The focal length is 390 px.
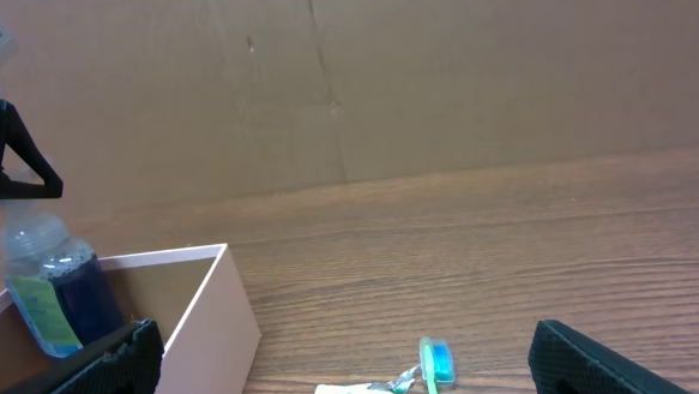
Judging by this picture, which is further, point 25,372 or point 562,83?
point 562,83

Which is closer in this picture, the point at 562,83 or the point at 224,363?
the point at 224,363

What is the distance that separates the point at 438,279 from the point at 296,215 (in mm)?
254

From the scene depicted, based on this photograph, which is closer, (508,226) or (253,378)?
(253,378)

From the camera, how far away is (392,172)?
24.75 inches

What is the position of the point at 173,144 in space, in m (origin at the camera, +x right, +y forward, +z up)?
(-0.296, 0.645, 0.087)

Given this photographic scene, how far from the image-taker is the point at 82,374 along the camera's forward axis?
67 mm

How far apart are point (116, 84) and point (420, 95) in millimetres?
474

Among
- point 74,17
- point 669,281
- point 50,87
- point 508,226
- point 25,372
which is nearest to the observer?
point 25,372

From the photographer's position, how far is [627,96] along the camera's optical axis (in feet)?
1.776

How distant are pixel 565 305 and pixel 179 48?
58.8cm

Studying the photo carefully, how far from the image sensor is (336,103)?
588mm

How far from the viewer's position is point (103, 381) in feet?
0.240

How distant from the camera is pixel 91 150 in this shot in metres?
0.665

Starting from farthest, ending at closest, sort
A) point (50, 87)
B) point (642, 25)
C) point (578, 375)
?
1. point (50, 87)
2. point (642, 25)
3. point (578, 375)

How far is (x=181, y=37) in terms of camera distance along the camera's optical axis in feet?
1.852

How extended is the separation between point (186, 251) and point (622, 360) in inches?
12.38

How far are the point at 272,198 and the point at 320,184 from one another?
8.3cm

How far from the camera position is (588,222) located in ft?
1.418

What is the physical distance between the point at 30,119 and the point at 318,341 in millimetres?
656

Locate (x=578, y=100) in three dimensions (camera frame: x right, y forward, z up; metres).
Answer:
(0.321, 0.550, 0.135)

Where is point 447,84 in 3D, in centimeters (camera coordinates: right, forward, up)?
(14.0, 55.9, 16.0)

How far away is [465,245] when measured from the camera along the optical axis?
17.11 inches
